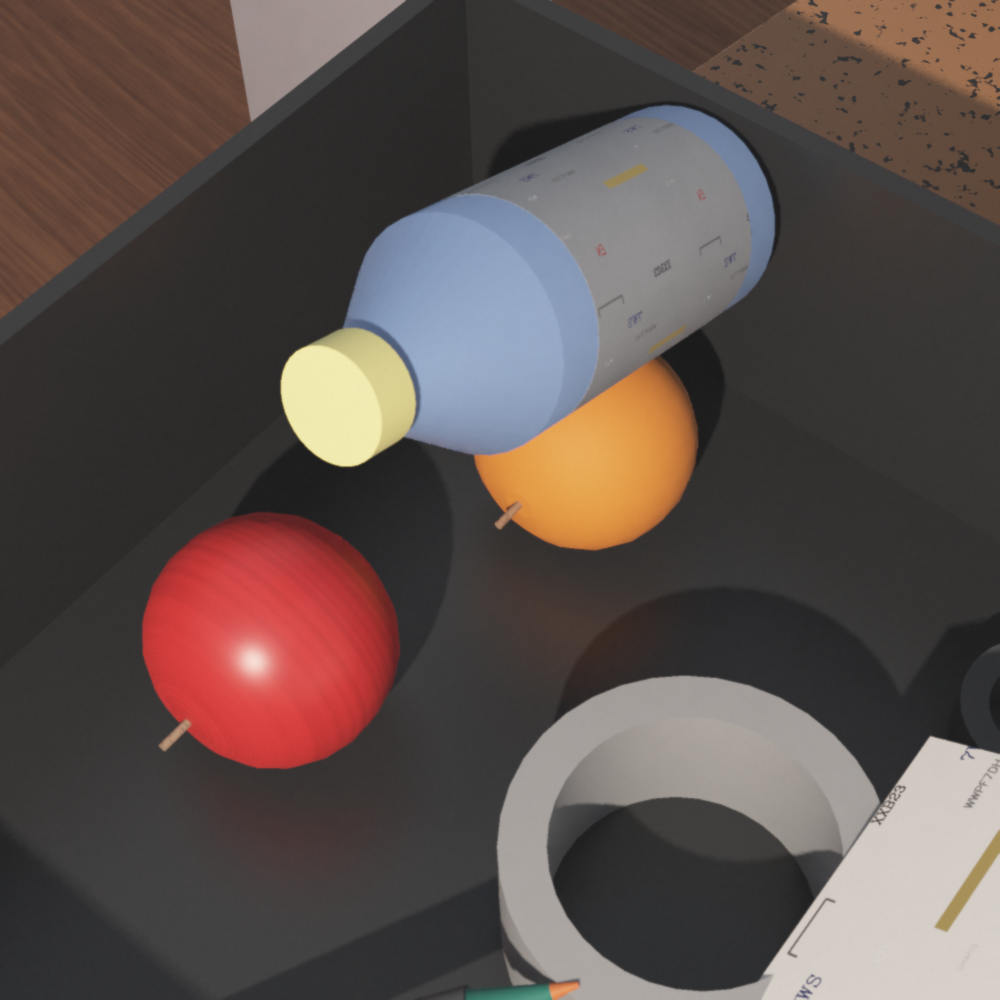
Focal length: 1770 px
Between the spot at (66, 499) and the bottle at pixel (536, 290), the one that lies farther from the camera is the spot at (66, 499).
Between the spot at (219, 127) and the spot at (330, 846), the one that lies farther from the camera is the spot at (219, 127).
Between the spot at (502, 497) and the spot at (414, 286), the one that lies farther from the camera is the spot at (502, 497).
